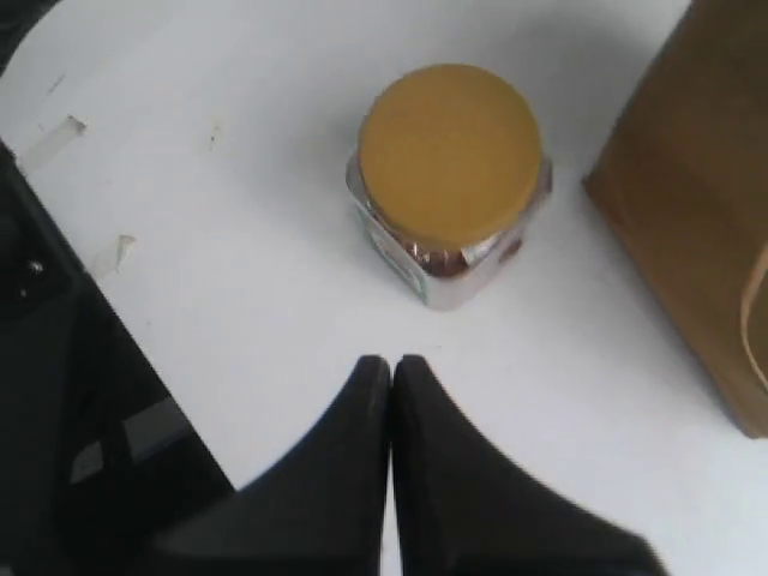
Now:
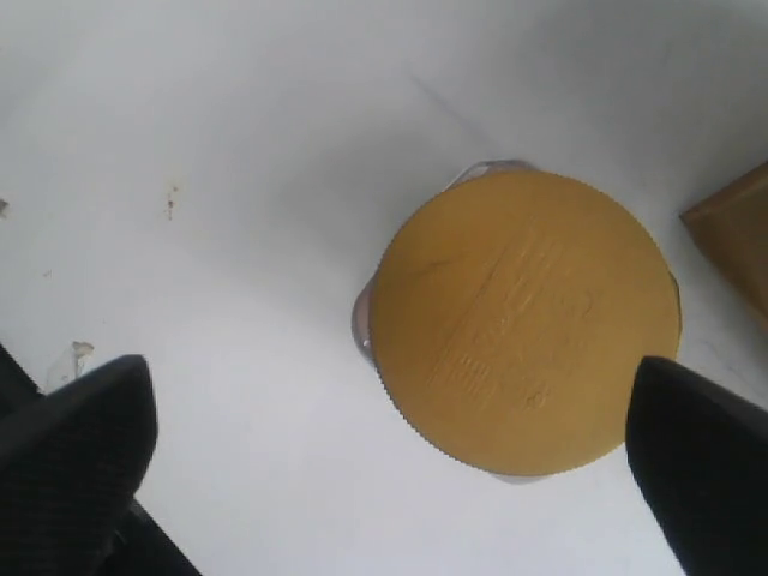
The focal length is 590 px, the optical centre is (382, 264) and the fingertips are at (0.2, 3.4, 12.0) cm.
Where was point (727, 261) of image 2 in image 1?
[608, 204]
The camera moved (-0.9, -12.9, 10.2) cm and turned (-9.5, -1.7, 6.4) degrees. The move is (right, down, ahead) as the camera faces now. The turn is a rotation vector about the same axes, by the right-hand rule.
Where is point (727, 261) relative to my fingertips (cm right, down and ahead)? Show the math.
Same point in image 1: (608, 204)
Lens distortion: small
Without the rotation = (608, 204) rotated by (9.5, 1.7, -6.4) degrees = (623, 74)
Parallax in y = 74 − 261 = -187 px
Pixels from centre = 74 − 264 = -190 px
Depth = (focal length × move down − pixels from centre × move ahead) / parallax = (590 × (-12.9) − (-190) × 10.2) / (-187) = (-7611 − (-1938)) / (-187) = -5673 / (-187) = 30.3 cm
Right of the camera ≈ 17.5 cm
Down from the camera ≈ -0.2 cm
Offset = (right, down, depth) − fingertips = (17.5, -0.2, 30.3) − (0.2, 3.4, 12.0) = (17.3, -3.6, 18.3) cm
Between the fingers? no
